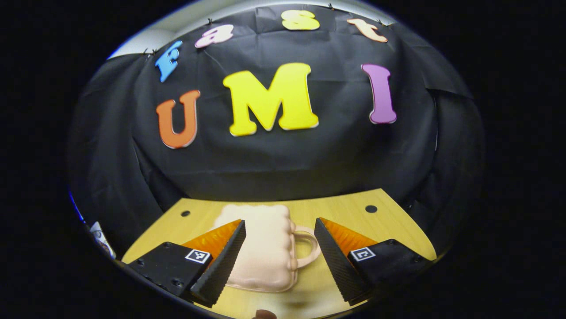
Pixel (263, 114) appears at a camera distance of 46.2cm.
The estimated distance from the table located at (353, 208) to pixel (263, 114) is 50.6cm.
Between pixel (194, 159) and pixel (369, 80), the one that lies farther from the camera is pixel (194, 159).
Looking through the camera, the table located at (353, 208) is about 44.7cm away.
Looking through the camera, pixel (287, 101) is about 44.5cm away.
The camera sees pixel (175, 87) at a depth of 44.1cm.
The segment joining pixel (369, 80) and pixel (175, 87) has a length of 87.5cm.
The estimated depth of pixel (238, 111) from the camera is 46.5cm.
